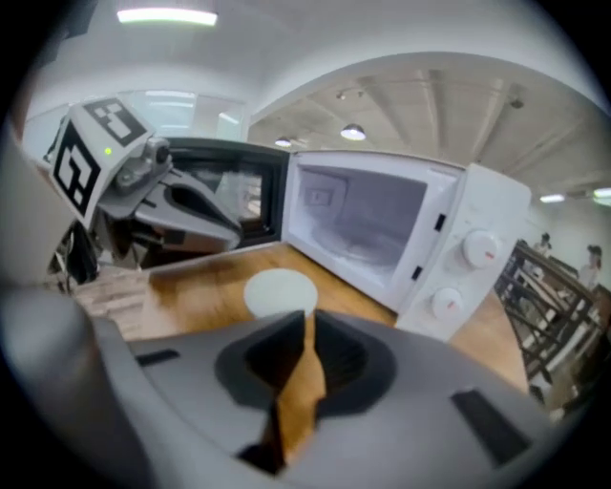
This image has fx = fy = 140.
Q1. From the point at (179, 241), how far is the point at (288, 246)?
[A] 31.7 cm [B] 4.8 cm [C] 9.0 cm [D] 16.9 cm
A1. A

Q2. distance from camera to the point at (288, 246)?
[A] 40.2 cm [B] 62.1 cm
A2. A

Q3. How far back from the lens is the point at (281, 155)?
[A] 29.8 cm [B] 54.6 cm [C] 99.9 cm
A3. A

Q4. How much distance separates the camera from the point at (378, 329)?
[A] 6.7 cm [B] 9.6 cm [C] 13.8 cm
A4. A

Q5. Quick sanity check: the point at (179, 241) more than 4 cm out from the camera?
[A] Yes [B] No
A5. A

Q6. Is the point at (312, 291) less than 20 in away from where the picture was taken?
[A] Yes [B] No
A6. A

